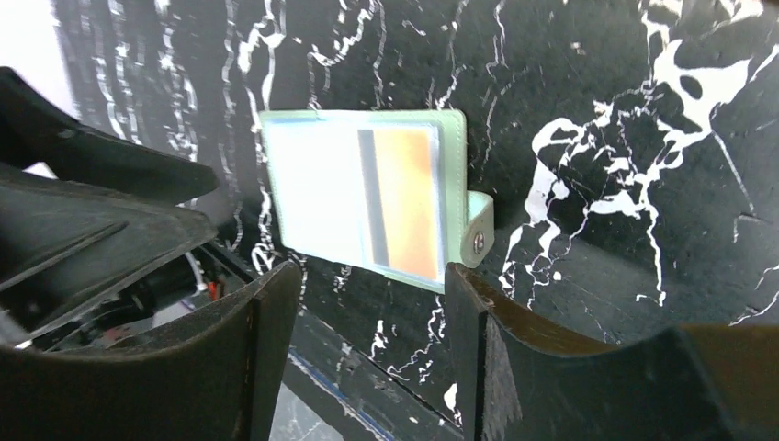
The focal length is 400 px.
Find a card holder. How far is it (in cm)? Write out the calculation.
Location: (379, 211)
Edge pixels: (377, 111), (377, 272)
Size in the image = 272 - 111 = 161 px
Real size ≈ 10.0 cm
Distance = focal length × real size / size in the image = 400 × 10.0 / 161 = 24.8 cm
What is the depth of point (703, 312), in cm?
16.0
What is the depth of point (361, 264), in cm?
26.5
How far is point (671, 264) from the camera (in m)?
0.161
